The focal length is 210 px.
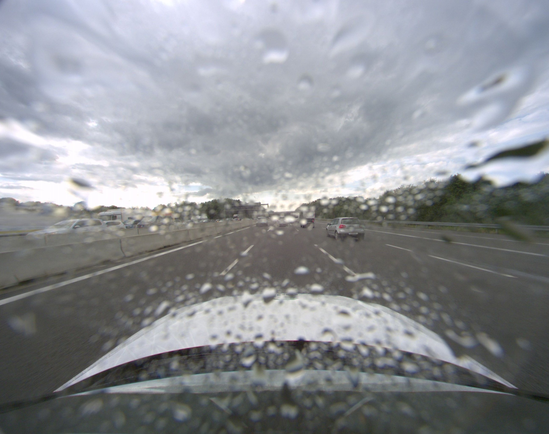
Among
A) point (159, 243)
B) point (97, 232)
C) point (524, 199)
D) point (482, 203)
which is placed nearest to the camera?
point (159, 243)

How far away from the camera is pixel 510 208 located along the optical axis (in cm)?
2556

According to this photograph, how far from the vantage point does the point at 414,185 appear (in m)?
47.0

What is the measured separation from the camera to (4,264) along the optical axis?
4.81 m

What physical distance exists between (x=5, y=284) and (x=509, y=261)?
13.8 m

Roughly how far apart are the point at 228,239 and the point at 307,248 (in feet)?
22.2

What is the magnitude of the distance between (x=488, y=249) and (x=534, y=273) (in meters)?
4.17

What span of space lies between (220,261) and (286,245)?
4.61 metres

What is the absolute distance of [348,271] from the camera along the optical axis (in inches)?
223

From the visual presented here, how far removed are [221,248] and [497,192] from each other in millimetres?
38596

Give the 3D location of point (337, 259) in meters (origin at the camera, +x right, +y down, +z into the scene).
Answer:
(2.11, 1.53, 7.26)

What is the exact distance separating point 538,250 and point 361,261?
756cm

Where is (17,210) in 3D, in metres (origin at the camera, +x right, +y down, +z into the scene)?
(-24.08, -0.51, 18.95)

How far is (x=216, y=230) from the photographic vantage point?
20.5m

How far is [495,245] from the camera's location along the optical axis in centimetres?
989

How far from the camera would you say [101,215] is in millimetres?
32565

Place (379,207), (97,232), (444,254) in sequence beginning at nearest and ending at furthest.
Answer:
(444,254) → (97,232) → (379,207)

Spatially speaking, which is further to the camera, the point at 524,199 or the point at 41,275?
the point at 524,199

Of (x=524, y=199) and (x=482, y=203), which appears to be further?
(x=482, y=203)

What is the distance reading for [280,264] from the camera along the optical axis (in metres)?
6.60

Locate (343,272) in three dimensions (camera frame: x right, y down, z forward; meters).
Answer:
(1.79, 1.54, 5.68)

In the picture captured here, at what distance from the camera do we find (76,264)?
6382 millimetres

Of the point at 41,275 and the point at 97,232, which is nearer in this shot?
the point at 41,275
